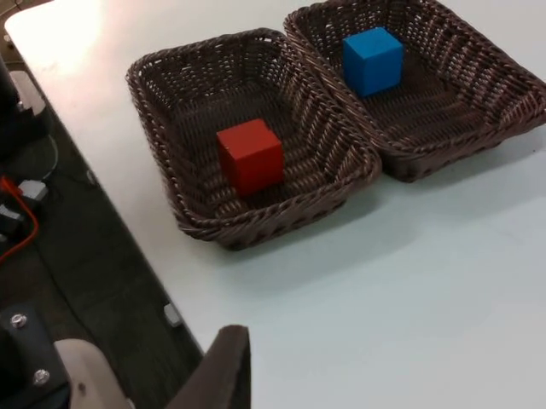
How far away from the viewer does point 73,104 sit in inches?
25.68

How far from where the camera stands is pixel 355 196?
524 millimetres

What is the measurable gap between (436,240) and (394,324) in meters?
0.100

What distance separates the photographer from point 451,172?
0.540 m

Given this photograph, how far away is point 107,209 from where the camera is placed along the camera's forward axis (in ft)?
5.336

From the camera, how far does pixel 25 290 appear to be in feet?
4.732

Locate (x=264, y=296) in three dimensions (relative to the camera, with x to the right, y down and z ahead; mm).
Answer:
(-6, 67, 452)

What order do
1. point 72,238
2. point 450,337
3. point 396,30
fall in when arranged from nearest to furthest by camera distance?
point 450,337 → point 396,30 → point 72,238

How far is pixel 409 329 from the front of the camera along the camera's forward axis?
0.424 metres

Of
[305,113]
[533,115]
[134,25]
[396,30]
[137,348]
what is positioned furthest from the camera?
[137,348]

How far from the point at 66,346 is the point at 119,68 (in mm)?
382

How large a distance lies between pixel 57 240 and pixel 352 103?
1275mm

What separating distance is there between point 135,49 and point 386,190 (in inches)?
16.52

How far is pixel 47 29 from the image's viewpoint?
77.9 cm

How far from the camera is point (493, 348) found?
411 millimetres

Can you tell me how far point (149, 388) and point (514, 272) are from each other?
0.989 m

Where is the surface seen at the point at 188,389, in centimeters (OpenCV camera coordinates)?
(-1.3, 2.8, 8.5)

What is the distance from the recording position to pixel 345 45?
60.2 cm

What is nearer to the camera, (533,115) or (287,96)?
(533,115)

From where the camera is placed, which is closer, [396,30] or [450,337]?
[450,337]

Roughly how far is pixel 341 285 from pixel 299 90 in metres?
0.239

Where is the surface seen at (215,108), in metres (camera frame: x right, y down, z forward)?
(-0.067, -0.132, 0.618)

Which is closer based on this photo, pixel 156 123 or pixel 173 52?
pixel 156 123
